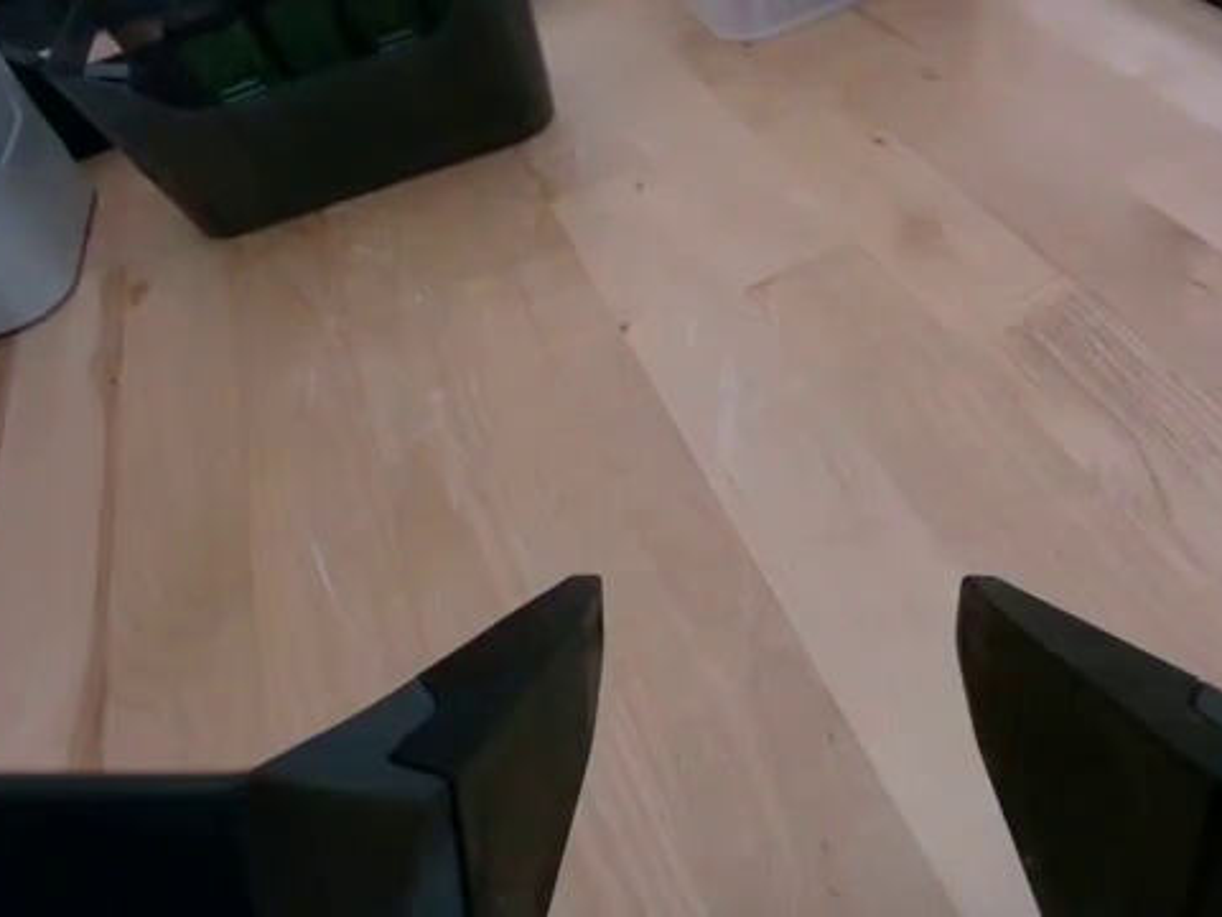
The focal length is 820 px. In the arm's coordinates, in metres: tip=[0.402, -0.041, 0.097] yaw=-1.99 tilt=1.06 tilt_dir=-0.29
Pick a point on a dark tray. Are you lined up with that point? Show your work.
Dark tray: at (319, 103)
Going straight down, the gripper lands at: (846, 819)
Error right in the image ≈ -0.184 m
Error up in the image ≈ 0.277 m
Image right, in the arm's axes = (cos(yaw), sin(yaw)) = (cos(-1.99), sin(-1.99)) = (-0.407, -0.913)
Image up, in the arm's axes = (-sin(yaw), cos(yaw)) = (0.913, -0.407)
Move = error right × image right + error up × image up = -0.184 × (-0.407, -0.913) + 0.277 × (0.913, -0.407) = (0.328, 0.055) m
Goal = tip + move = (0.402, -0.041) + (0.328, 0.055) = (0.730, 0.014) m
Length of the move = √(0.328² + 0.055²) = 0.333 m
Lined up (within 0.02 m)? 0.333 ≥ 0.02, so no
